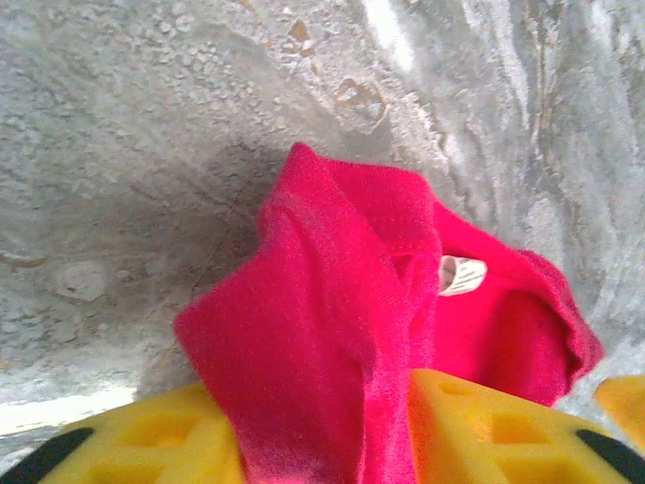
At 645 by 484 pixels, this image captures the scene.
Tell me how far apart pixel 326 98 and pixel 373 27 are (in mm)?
28

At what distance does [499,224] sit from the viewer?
197 millimetres

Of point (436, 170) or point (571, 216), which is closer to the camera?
point (436, 170)

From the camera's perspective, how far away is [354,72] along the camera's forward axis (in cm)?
12.2

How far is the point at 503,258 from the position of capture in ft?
0.496

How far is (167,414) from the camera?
0.071 meters

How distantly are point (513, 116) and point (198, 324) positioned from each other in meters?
0.169

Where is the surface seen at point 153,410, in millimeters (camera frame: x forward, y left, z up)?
(71, 31, -30)

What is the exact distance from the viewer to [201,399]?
74mm

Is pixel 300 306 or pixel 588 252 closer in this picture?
pixel 300 306

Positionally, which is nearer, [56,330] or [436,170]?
[56,330]

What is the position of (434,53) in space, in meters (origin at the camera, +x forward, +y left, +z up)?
(0.141, -0.038, 0.067)

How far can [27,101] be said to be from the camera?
0.257ft

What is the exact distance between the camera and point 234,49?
0.099 m

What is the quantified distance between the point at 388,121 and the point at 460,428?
0.334 feet

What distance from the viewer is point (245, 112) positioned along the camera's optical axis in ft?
0.346

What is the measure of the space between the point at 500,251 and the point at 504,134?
0.206 feet
